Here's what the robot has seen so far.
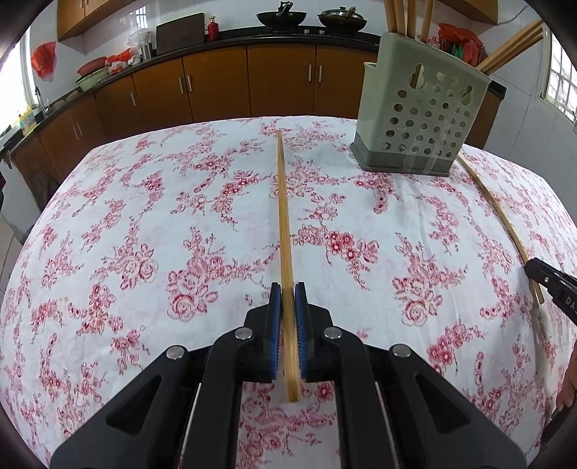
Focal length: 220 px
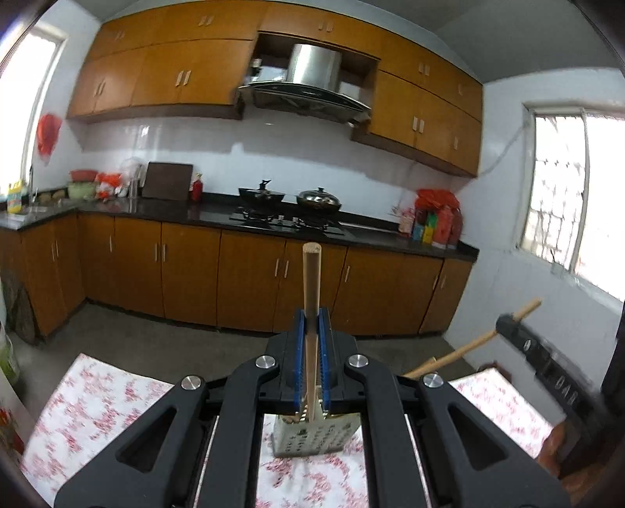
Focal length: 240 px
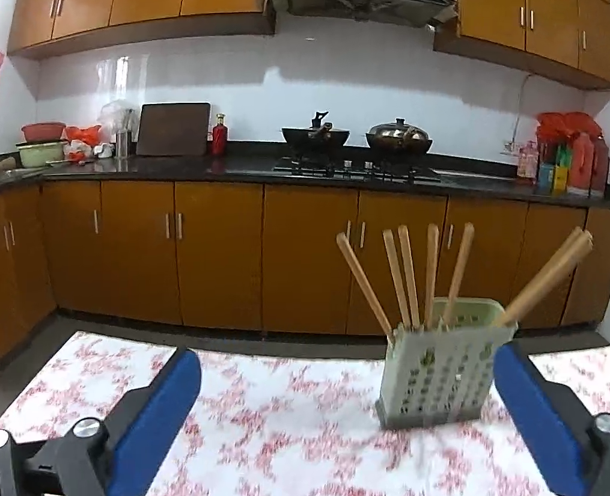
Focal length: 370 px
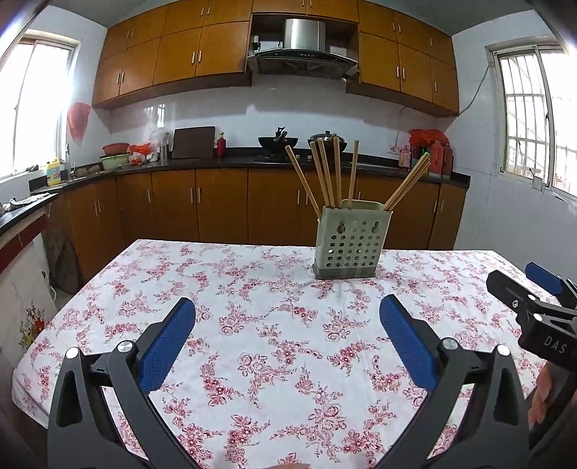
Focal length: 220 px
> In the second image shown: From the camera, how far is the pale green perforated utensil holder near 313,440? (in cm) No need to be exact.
Approximately 29 cm.
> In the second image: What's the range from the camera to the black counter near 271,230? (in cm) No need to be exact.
It's roughly 136 cm from the lens.
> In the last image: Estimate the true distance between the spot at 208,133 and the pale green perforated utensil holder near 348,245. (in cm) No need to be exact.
Best guess: 190 cm.
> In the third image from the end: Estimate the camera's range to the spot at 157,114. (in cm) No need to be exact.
The spot at 157,114 sits about 138 cm away.
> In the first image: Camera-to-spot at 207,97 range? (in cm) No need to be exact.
The spot at 207,97 sits about 110 cm away.
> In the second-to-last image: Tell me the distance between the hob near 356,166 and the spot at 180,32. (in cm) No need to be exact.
Close to 122 cm.
